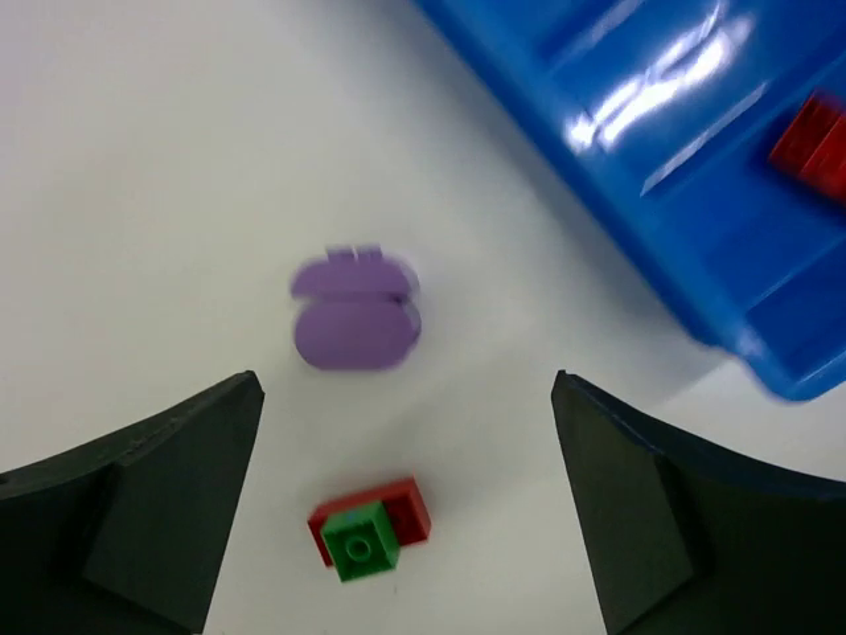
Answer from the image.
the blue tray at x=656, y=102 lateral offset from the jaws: 0.122 m to the right.
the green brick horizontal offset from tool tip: 0.029 m to the left.
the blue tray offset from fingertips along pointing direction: 0.164 m.
